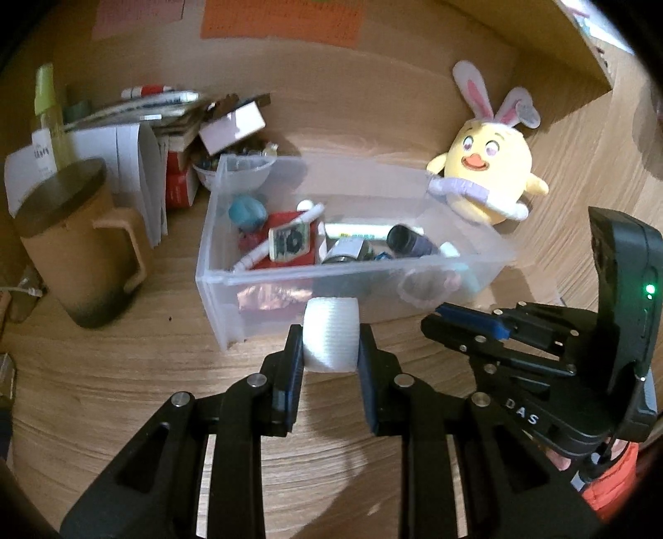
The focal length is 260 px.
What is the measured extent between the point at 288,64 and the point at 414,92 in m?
0.200

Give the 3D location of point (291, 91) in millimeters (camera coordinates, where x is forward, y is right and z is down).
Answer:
(284, -54, -242)

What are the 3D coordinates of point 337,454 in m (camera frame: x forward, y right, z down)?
(0.130, 0.004, 0.118)

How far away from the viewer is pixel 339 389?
164 mm

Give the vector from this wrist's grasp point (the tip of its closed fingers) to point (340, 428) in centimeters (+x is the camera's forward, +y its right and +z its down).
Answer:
(1.3, 0.6, 7.0)

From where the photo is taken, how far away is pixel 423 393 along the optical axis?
7.0 centimetres

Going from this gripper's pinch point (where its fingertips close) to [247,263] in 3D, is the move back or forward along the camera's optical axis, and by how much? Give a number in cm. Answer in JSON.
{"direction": "forward", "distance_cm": 5.1}

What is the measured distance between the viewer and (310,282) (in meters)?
0.142

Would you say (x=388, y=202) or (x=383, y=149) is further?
(x=383, y=149)

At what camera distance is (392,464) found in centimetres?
12.8

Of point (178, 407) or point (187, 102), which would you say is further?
point (187, 102)

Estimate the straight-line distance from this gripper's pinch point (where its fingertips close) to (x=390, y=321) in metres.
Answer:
0.100

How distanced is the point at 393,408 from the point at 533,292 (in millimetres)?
347

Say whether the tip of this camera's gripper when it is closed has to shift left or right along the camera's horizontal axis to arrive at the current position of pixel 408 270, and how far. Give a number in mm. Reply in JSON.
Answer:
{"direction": "right", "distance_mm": 50}

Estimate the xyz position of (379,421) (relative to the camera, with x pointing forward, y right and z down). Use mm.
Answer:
(65, 14, 45)

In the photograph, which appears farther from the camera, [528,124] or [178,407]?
[528,124]

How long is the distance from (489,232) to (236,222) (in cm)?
25.5

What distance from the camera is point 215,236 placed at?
149 mm

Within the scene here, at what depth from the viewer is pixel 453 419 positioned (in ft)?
0.207

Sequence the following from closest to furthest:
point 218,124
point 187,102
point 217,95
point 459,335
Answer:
point 459,335 < point 187,102 < point 218,124 < point 217,95

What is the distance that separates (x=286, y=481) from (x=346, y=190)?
28.4cm

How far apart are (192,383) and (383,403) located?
13.9 centimetres

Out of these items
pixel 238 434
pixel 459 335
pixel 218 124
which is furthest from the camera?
pixel 218 124

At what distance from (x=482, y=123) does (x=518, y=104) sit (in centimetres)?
10.5

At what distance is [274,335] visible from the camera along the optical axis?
183mm

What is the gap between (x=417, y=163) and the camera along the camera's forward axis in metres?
0.420

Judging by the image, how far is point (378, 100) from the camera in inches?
12.67
